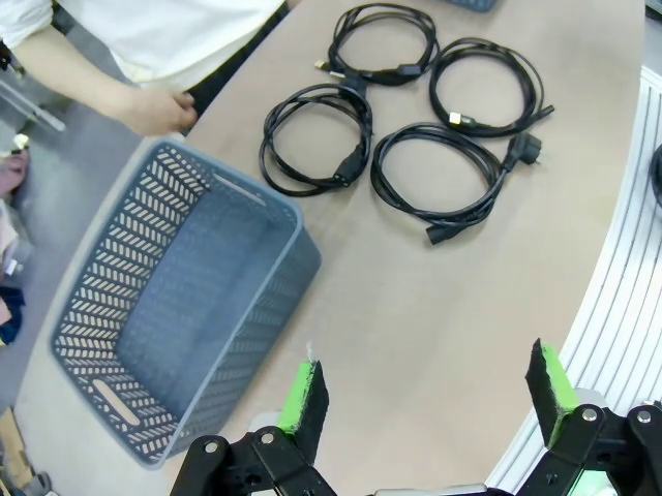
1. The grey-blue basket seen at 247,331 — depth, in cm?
Approximately 34 cm.
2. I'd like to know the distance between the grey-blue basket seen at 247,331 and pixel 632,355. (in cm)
It comes to 59 cm.
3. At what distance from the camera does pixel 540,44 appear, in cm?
47 cm, roughly.
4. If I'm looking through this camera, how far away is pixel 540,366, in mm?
It's roughly 117 mm from the lens.
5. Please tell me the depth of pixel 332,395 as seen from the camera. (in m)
Close to 0.40 m.
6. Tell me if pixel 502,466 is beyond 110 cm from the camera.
No.
